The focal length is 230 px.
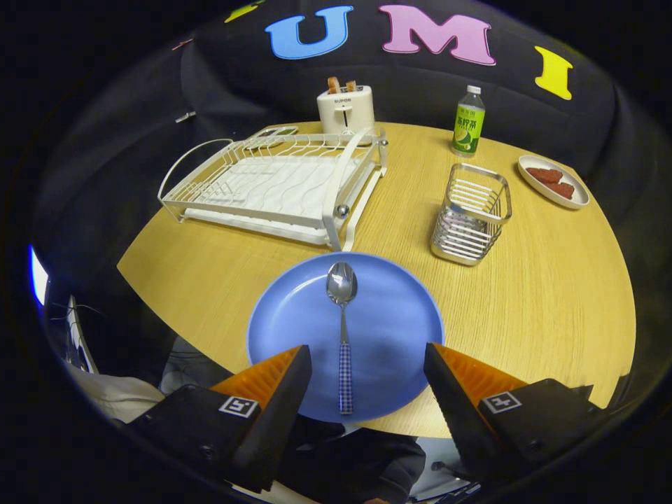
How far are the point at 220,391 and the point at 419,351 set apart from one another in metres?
0.179

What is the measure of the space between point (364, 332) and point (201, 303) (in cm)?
23.4

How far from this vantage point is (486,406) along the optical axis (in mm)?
52

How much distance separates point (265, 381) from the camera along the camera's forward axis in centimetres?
9.5

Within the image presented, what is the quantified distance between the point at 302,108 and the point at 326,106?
1.379ft

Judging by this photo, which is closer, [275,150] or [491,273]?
[491,273]

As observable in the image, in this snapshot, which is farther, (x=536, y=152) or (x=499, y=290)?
(x=536, y=152)

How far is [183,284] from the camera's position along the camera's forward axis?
0.315 meters

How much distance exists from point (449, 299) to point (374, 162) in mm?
319

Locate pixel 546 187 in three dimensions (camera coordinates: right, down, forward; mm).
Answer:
(387, -151, 278)

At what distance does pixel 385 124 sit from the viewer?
0.599 m

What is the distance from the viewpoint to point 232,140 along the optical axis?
0.889 meters

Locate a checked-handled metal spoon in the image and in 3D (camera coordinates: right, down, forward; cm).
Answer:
(343, 330), at (0.6, 9.1, 22.2)

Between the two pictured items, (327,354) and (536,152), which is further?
(536,152)

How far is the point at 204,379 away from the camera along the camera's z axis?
94.2 cm

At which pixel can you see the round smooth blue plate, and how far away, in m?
(399, 330), 0.210 m

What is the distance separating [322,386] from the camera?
19.0cm

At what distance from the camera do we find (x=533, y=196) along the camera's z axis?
1.011ft

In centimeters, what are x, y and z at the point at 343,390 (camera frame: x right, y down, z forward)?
(0.2, 14.5, 17.4)
